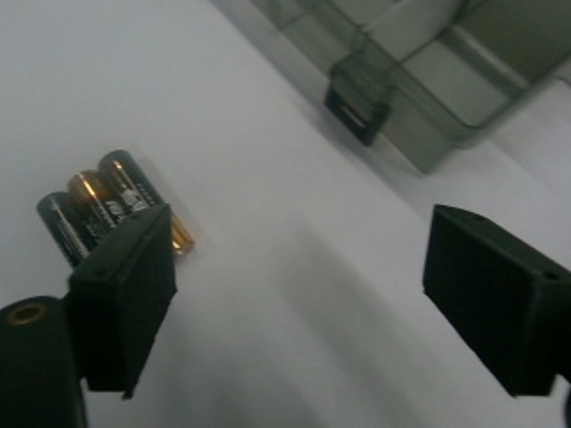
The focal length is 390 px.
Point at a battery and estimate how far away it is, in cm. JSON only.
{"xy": [57, 211], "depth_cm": 14.7}
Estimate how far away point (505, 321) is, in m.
0.07
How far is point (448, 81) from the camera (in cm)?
16.7
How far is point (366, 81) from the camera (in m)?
0.13
